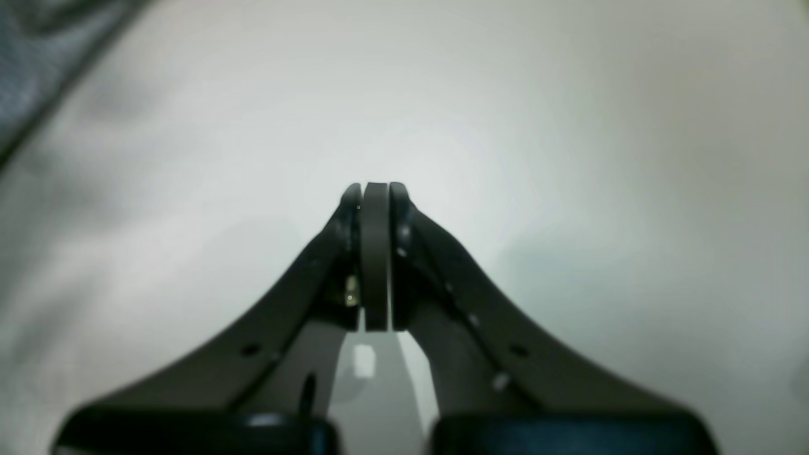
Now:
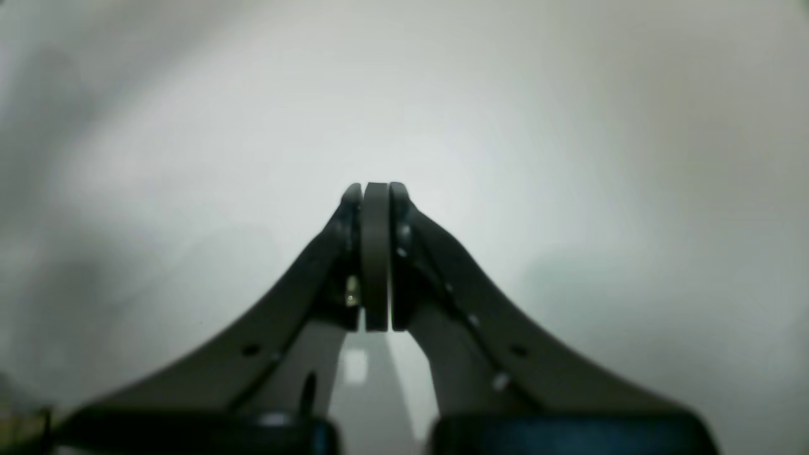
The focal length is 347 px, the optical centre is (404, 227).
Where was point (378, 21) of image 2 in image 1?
[350, 21]
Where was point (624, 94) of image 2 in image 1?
[633, 98]
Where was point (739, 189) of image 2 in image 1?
[764, 205]
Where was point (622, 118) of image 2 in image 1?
[631, 126]
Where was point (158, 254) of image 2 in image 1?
[103, 299]
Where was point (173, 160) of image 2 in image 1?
[118, 191]
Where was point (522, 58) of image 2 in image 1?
[515, 59]
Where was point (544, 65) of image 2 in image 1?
[541, 67]
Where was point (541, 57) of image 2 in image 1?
[538, 57]
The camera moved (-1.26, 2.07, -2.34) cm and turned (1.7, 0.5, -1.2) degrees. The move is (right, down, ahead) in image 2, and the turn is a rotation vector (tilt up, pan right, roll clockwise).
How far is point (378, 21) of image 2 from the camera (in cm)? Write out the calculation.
In image 1: (350, 21)
Lens distortion: small
Corrected for the turn = (350, 21) rotated by (-1.7, -0.5, 1.2) degrees = (352, 33)
Shift in x = 352 - 378 = -26 px
Pixels from centre = 352 - 404 = -52 px
Depth = (focal length · move right - pixels from centre · move ahead) / shift = (347 · (-1.26) - (-52) · (-2.34)) / (-26) = (-437.22 - 121.68) / (-26) = -558.9 / (-26) = 21.5 cm
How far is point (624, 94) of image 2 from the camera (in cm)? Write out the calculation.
In image 1: (633, 98)
Lens distortion: small
Corrected for the turn = (633, 98) rotated by (-1.7, -0.5, 1.2) degrees = (629, 115)
Shift in y = 115 - 94 = 21 px
Pixels from centre = 115 - 227 = -112 px
Depth = (focal length · move down - pixels from centre · move ahead) / shift = (347 · 2.07 - (-112) · (-2.34)) / 21 = (718.29 - 262.08) / 21 = 456.21 / 21 = 21.7 cm
